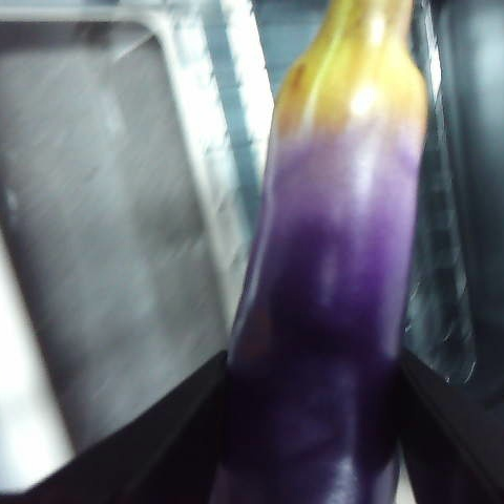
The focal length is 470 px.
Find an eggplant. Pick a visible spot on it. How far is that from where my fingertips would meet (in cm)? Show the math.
Where the fingertips would meet: at (312, 364), depth ≈ 12.3 cm
Eggplant: at (327, 316), depth ≈ 9.3 cm
Forward = object depth − fingertip depth = 9.3 − 12.3 = -3.0 cm
Right of the fingertips ≈ 0.3 cm
Down from the fingertips ≈ -1.7 cm
Straight-line distance = √(forward² + right² + down²) = √((-3.0)² + 0.3² + (-1.7)²) = 3.5 cm
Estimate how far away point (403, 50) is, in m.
0.103
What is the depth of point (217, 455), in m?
0.106
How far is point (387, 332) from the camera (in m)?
0.098
